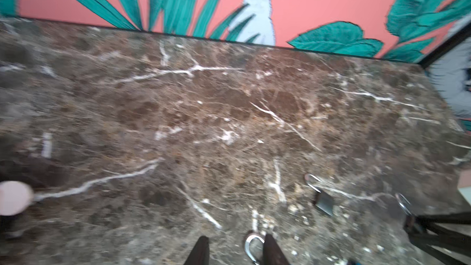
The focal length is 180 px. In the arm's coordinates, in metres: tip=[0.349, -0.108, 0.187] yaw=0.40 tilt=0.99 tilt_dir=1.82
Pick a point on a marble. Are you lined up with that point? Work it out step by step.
Marble: pixel (178, 114)
Spot straight below the gripper: (204, 247)
Offset right in the picture ≈ -0.061 m
Offset up in the picture ≈ 0.197 m
Picture right, in the arm's axes = (cos(yaw), sin(yaw)) = (cos(0.40), sin(0.40)) = (0.921, 0.389)
Picture up, in the arm's axes = (-sin(yaw), cos(yaw)) = (-0.389, 0.921)
Move = offset right × picture right + offset up × picture up = -0.061 × (0.921, 0.389) + 0.197 × (-0.389, 0.921) = (-0.133, 0.158) m
Target = tip + move = (0.349, -0.108) + (-0.133, 0.158) = (0.216, 0.050) m
Length of the move = √((-0.133)² + 0.158²) = 0.207 m
Lined up (within 0.02 m)? 0.207 ≥ 0.02, so no
